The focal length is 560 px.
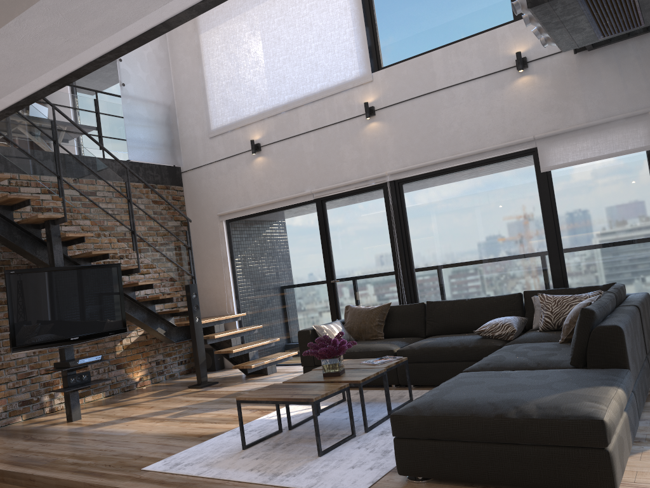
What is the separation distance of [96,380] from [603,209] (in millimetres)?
5191

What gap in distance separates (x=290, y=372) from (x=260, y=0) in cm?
473

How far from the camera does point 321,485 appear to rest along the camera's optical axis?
114 inches

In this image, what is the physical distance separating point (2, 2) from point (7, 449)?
3.87m

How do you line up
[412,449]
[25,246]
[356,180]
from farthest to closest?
1. [356,180]
2. [25,246]
3. [412,449]

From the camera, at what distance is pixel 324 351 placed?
13.0 feet

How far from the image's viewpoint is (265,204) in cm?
735

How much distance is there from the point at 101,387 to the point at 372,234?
3694 mm

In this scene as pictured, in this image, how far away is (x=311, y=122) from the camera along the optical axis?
22.7 ft

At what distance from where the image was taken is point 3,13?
7.32ft

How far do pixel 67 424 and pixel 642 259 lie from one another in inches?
219

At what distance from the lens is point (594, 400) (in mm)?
2509

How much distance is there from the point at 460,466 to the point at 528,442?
351 millimetres

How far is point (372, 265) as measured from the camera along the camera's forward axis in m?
6.60

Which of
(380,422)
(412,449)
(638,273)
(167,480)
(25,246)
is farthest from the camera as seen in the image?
(25,246)

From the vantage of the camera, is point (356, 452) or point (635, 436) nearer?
point (635, 436)

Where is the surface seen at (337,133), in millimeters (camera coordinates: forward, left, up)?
(6704, -147, 1423)

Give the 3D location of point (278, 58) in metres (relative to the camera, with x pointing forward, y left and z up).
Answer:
(7.13, 0.58, 2.45)

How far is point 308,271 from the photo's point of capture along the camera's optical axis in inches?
279

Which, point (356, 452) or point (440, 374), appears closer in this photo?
point (356, 452)

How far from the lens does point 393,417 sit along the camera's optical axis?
2.82 metres

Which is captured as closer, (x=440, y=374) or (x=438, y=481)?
(x=438, y=481)

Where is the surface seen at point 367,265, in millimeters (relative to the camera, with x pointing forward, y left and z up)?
(6644, -498, -156)
